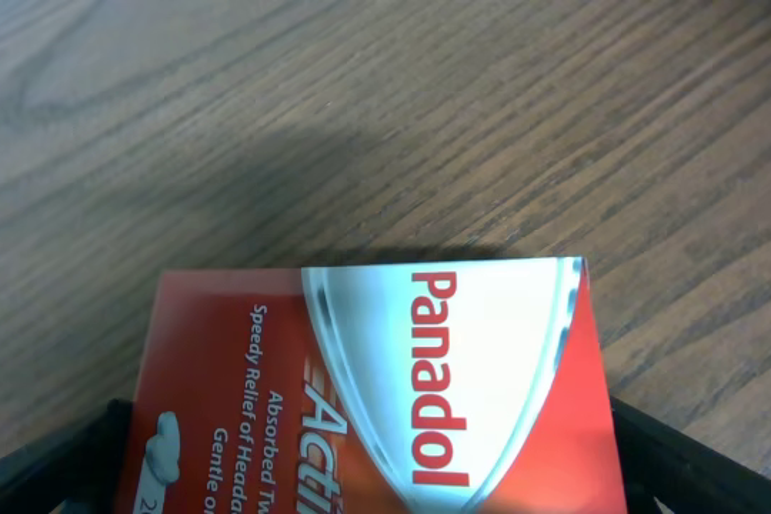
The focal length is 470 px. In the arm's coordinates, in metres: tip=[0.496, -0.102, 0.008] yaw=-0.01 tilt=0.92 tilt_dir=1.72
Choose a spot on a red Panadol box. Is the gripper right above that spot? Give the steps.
Red Panadol box: pixel (364, 390)
Where the gripper would land: (345, 422)
Error right in the image ~ 0.007 m
Error up in the image ~ 0.004 m
Image right, in the arm's axes = (cos(yaw), sin(yaw)) = (cos(-0.01), sin(-0.01)) = (1.000, -0.010)
Image up, in the arm's axes = (-sin(yaw), cos(yaw)) = (0.010, 1.000)
Move = error right * image right + error up * image up = 0.007 * (1.000, -0.010) + 0.004 * (0.010, 1.000) = (0.007, 0.004) m
Target = tip + move = (0.496, -0.102) + (0.007, 0.004) = (0.503, -0.098) m
Distance to move = sqrt(0.007**2 + 0.004**2) = 0.008 m
Lined up (within 0.02 m)? 0.008 < 0.02, so yes
